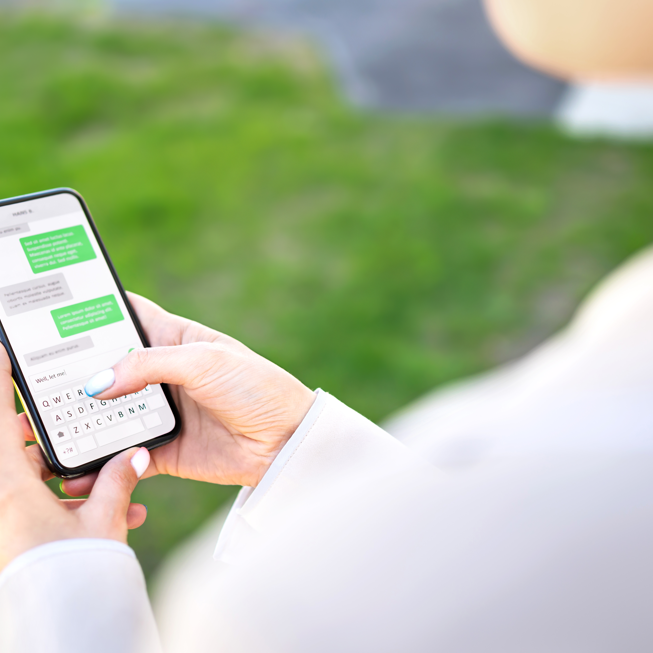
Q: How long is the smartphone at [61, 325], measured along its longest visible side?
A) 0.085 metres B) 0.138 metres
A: B
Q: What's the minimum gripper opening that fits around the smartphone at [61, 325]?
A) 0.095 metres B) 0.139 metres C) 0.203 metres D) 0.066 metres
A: D
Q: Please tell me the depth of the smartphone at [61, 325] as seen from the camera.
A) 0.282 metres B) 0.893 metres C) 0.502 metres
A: C
